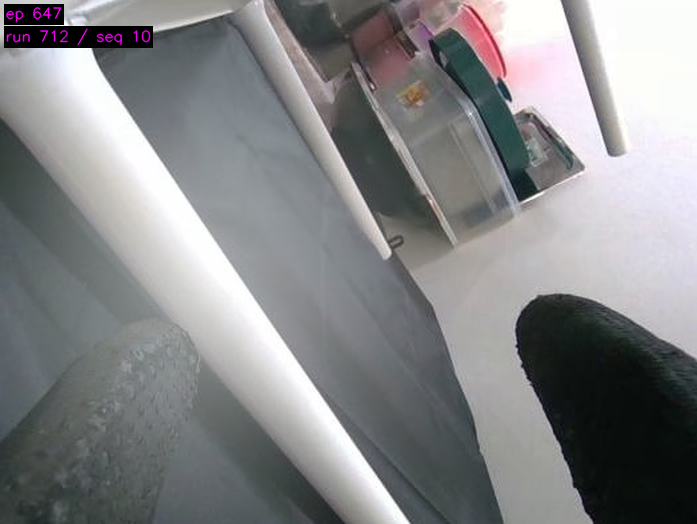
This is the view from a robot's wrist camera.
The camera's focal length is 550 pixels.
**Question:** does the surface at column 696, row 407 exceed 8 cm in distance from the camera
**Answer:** no

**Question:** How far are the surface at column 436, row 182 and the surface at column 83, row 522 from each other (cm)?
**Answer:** 99.2 cm

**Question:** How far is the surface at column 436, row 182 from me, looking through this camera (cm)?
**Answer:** 101.7 cm

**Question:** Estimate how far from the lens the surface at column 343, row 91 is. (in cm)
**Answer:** 104.7 cm

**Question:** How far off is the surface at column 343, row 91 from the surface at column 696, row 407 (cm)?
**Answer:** 104.1 cm

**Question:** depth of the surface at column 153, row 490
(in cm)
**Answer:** 7.7 cm

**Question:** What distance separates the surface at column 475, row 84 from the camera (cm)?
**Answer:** 97.7 cm

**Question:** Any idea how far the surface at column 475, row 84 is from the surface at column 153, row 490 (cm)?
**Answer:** 99.4 cm

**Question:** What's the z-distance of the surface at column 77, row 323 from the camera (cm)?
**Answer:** 17.3 cm

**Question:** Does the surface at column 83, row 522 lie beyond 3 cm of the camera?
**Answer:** yes

